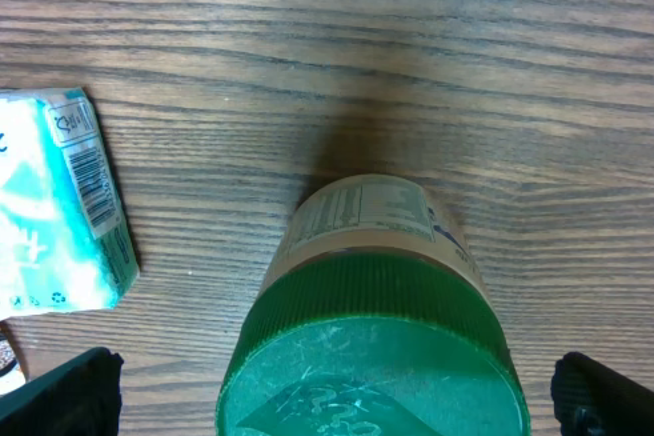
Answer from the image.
<question>What horizontal direction in the frame should the small teal pack be shifted so that it lines up with the gripper?</question>
<answer>right</answer>
<question>Does moving the green ribbed lid to where the small teal pack is mean moving it farther from the camera or closer to the camera?</question>
<answer>farther</answer>
<question>Which side of the image would the green ribbed lid move toward on its way to the small teal pack, the left or the right?</question>
<answer>left</answer>
<question>The green ribbed lid remains still. In the picture, must the small teal pack travel down or up to get to it?</question>
<answer>down</answer>
